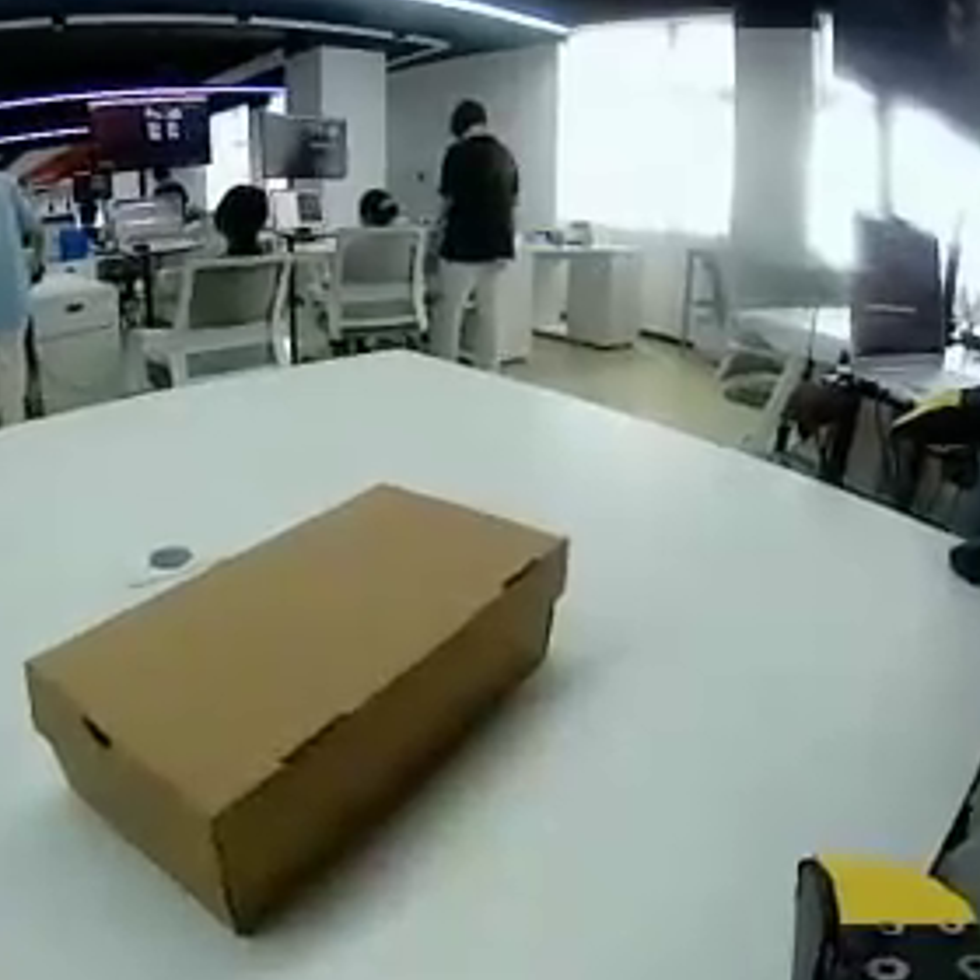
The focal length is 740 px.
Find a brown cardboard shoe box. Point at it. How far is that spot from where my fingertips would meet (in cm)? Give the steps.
Where the fingertips would meet: pixel (373, 804), depth ≈ 12.4 cm
Brown cardboard shoe box: pixel (250, 719), depth ≈ 31.4 cm
Ahead = object depth - fingertip depth = 31.4 - 12.4 = 19.0 cm
Right of the fingertips ≈ -5.8 cm
Down from the fingertips ≈ 3.8 cm
Distance = √(ahead² + right² + down²) = √(19.0² + (-5.8)² + 3.8²) = 20.2 cm
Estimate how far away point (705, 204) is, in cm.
425.9
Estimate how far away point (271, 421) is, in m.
1.002
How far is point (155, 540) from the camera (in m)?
0.680
